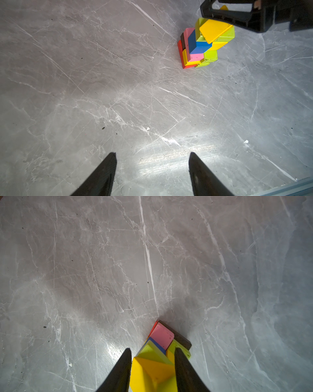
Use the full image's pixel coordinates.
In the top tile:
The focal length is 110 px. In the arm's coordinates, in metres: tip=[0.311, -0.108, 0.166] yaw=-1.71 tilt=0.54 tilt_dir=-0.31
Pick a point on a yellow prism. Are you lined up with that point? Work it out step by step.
Yellow prism: at (214, 30)
Going straight down, the gripper lands at: (144, 125)
Gap right in the image: about 0.099 m
Gap up in the image: about 0.146 m
Image right, in the arm's axes = (cos(yaw), sin(yaw)) = (cos(-1.71), sin(-1.71)) = (-0.139, -0.990)
Image up, in the arm's axes = (-sin(yaw), cos(yaw)) = (0.990, -0.139)
Move = gap right * image right + gap up * image up = 0.099 * (-0.139, -0.990) + 0.146 * (0.990, -0.139) = (0.131, -0.118) m
New position = tip + move = (0.311, -0.108) + (0.131, -0.118) = (0.442, -0.226) m
Length of the move = sqrt(0.131^2 + (-0.118)^2) = 0.176 m
Lined up (within 0.02 m)? 0.176 >= 0.02, so no
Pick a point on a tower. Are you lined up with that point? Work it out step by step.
Tower: at (201, 49)
Going straight down, the gripper lands at: (144, 125)
Gap right in the image: about 0.101 m
Gap up in the image: about 0.137 m
Image right, in the arm's axes = (cos(yaw), sin(yaw)) = (cos(-1.71), sin(-1.71)) = (-0.139, -0.990)
Image up, in the arm's axes = (-sin(yaw), cos(yaw)) = (0.990, -0.139)
Move = gap right * image right + gap up * image up = 0.101 * (-0.139, -0.990) + 0.137 * (0.990, -0.139) = (0.122, -0.119) m
New position = tip + move = (0.311, -0.108) + (0.122, -0.119) = (0.433, -0.227) m
Length of the move = sqrt(0.122^2 + (-0.119)^2) = 0.170 m
Lined up (within 0.02 m)? 0.170 >= 0.02, so no
